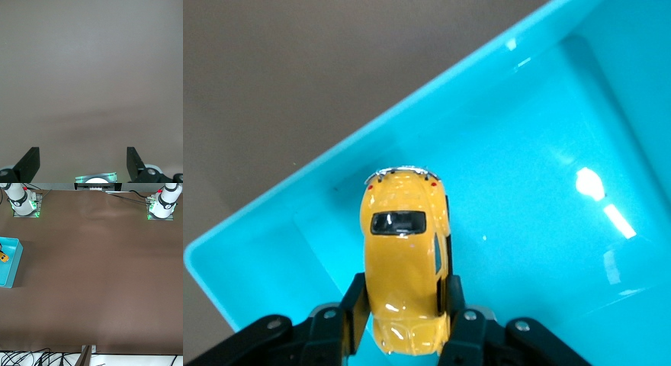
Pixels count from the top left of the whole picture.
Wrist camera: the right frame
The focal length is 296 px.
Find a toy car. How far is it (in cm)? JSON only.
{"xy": [405, 267], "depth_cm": 13.4}
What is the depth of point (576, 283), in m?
0.25
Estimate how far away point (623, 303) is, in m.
0.24
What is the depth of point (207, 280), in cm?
18.6
